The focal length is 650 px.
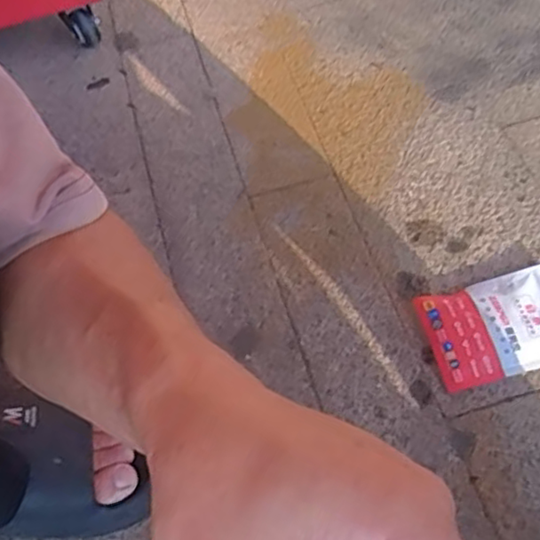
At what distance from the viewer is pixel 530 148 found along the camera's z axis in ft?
2.331

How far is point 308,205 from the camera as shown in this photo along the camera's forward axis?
694mm

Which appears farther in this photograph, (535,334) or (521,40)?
(521,40)

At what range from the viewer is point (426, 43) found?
81.0 centimetres

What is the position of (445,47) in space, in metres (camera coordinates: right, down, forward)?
(0.215, -0.272, 0.799)

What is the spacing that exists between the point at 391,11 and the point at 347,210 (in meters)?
0.320

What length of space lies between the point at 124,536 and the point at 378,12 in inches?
26.81

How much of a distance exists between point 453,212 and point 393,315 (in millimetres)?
139

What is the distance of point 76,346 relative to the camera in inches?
10.09

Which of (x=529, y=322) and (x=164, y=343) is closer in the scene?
(x=164, y=343)

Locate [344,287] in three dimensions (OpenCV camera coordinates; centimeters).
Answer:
(7.3, 1.7, 63.5)

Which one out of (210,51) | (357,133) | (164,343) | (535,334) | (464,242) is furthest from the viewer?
(210,51)

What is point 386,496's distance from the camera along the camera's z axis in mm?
163

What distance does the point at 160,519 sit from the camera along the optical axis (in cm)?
17.9

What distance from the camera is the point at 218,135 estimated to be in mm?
753

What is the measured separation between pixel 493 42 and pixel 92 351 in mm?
711

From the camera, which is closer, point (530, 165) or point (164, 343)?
point (164, 343)

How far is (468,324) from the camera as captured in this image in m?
0.588

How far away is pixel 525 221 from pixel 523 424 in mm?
217

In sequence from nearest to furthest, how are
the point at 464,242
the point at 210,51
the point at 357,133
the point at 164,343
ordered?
the point at 164,343 → the point at 464,242 → the point at 357,133 → the point at 210,51

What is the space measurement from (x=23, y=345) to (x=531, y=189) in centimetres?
55.9

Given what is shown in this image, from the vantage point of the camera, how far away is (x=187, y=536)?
169mm

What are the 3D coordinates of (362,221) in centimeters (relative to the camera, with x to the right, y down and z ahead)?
(9.7, -5.0, 67.7)
